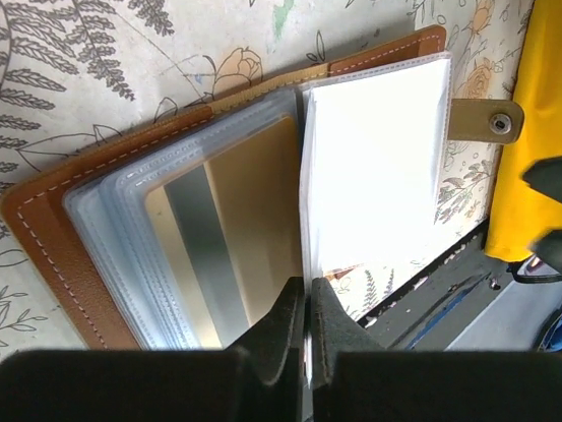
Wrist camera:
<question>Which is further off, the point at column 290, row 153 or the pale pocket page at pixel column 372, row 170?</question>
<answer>The pale pocket page at pixel column 372, row 170</answer>
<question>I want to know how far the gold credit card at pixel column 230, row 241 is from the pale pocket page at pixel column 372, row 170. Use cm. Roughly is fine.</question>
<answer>Roughly 6 centimetres</answer>
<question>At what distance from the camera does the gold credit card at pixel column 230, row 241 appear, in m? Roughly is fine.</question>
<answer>Roughly 0.14 metres</answer>
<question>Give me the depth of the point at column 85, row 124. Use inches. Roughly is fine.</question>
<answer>Roughly 4 inches</answer>
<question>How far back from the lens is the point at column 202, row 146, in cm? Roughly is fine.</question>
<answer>Roughly 12 centimetres</answer>
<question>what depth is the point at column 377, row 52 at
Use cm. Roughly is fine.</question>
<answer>Roughly 16 centimetres</answer>
